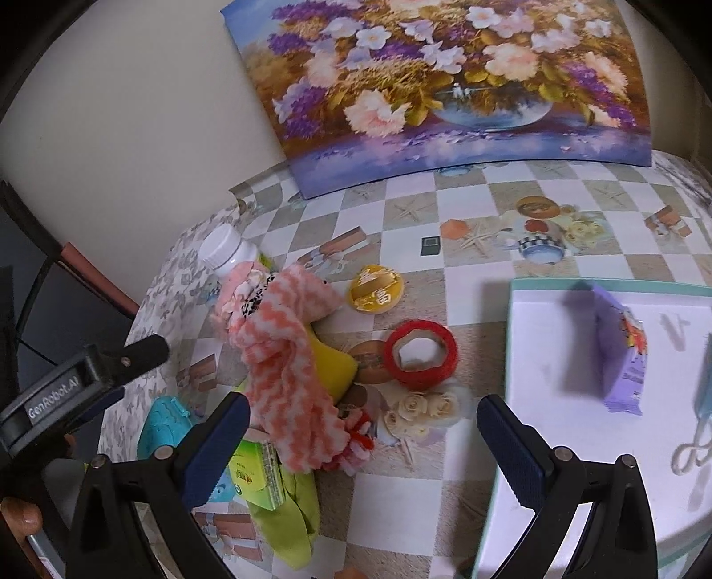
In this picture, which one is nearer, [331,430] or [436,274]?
[331,430]

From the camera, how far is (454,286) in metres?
0.235

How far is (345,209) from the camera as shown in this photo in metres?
0.354

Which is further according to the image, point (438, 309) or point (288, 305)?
point (438, 309)

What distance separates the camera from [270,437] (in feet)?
0.588

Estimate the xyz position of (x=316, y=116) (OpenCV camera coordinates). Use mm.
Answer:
(-63, -277, 306)

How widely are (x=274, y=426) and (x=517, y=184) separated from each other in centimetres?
35.6

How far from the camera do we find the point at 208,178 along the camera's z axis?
503 mm

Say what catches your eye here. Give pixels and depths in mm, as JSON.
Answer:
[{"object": "round gold tin", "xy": [375, 289], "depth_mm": 244}]

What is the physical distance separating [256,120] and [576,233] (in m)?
0.532

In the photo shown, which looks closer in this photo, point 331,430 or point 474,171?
point 331,430

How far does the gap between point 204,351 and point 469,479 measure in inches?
13.41

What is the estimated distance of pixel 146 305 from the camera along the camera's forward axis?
0.505 m

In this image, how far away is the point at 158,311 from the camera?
45.5 cm

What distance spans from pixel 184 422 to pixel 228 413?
0.131 m

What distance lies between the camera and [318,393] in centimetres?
18.5

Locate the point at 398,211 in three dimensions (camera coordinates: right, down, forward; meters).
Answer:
(0.045, -0.124, 0.313)

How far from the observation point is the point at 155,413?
178mm
